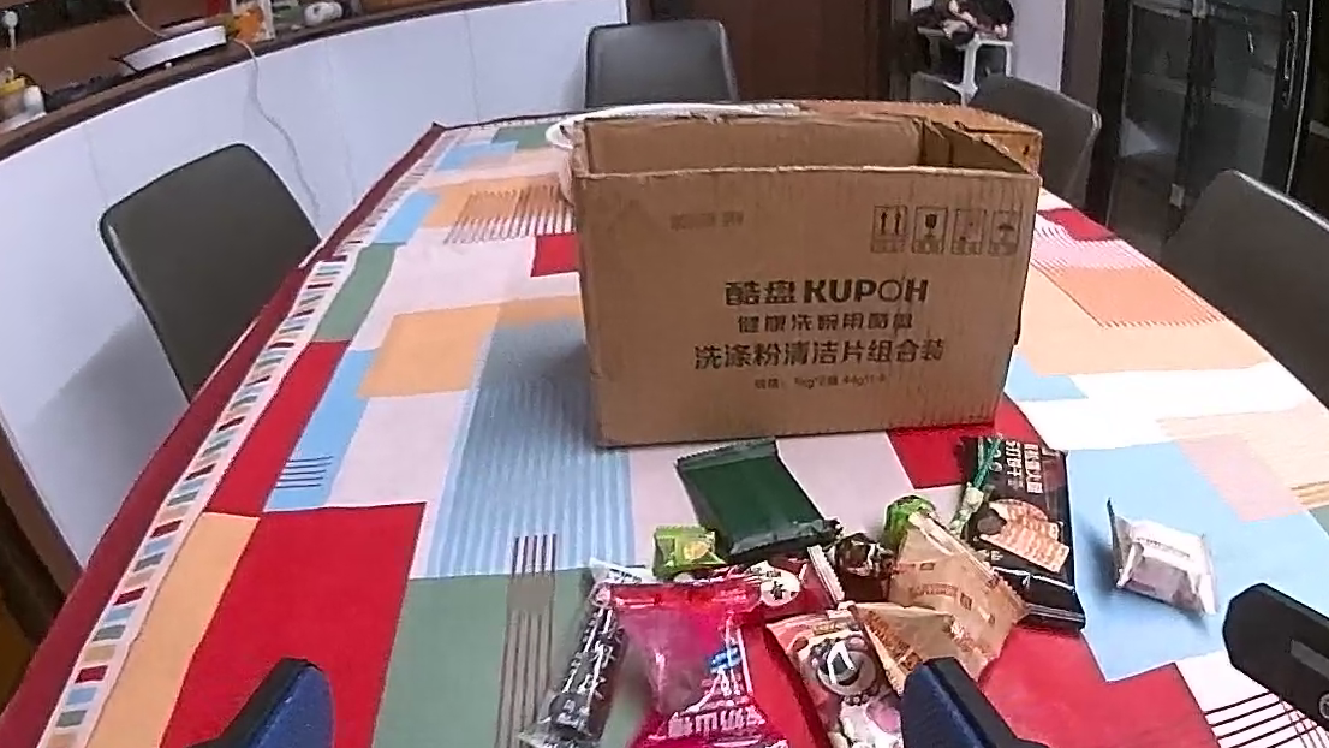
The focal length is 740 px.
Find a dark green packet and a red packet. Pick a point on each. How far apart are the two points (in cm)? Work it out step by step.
Dark green packet: at (745, 496), depth ≈ 34.0 cm
Red packet: at (696, 675), depth ≈ 24.5 cm
Gap across the image ≈ 6.6 cm
Depth gap = 34.0 − 24.5 = 9.5 cm
Distance = √(gap across the image² + depth gap²) = √(6.6² + 9.5²) = 11.6 cm
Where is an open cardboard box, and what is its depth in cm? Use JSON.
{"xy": [806, 278], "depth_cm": 32.9}
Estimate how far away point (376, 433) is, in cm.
42.5
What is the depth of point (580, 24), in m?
1.809
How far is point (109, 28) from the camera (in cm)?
127.8
